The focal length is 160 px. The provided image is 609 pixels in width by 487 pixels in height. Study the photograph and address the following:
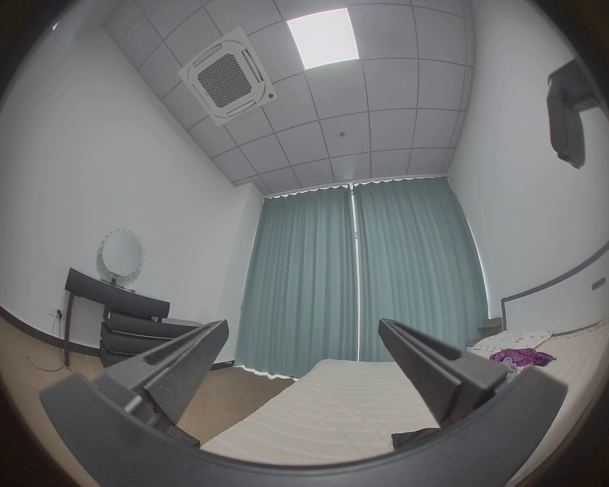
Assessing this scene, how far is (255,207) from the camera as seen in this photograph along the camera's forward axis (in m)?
2.834

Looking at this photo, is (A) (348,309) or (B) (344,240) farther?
(B) (344,240)

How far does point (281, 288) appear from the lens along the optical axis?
2233 millimetres

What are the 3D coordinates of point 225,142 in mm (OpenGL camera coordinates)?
(-1132, 1472, -2018)

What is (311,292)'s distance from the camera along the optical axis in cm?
207.5

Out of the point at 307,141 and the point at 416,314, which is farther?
the point at 307,141

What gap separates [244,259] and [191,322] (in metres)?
1.174

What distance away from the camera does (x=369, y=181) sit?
254.1 centimetres

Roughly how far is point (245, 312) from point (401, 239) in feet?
7.886

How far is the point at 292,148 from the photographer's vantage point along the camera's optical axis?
2129mm

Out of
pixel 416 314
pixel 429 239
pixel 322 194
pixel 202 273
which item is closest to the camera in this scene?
pixel 416 314

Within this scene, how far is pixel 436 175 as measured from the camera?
215.9 centimetres

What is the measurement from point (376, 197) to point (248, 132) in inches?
82.10

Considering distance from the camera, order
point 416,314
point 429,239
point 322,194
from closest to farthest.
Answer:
1. point 416,314
2. point 429,239
3. point 322,194

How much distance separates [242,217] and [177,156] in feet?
4.312

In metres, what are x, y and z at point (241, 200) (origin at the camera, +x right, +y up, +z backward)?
(-1.044, 0.739, -2.628)

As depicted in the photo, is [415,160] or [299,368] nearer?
[299,368]

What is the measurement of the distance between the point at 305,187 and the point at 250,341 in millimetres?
2623

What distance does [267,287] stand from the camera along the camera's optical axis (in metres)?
2.307

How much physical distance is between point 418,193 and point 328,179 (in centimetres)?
146.4

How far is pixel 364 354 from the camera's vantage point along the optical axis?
1553mm

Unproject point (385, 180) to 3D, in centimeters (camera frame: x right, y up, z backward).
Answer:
(135.0, 105.6, -245.1)

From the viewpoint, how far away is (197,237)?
208.3 cm
